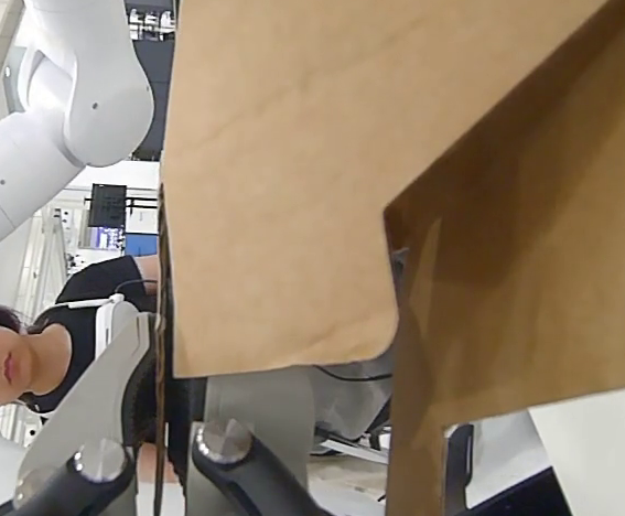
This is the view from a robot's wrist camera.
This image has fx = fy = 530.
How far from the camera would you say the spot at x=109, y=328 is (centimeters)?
73.8
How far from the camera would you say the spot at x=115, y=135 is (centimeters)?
47.3
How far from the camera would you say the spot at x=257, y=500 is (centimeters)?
7.3
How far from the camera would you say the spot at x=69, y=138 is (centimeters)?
45.2
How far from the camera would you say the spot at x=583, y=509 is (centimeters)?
31.7
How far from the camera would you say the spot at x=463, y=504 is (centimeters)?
80.9
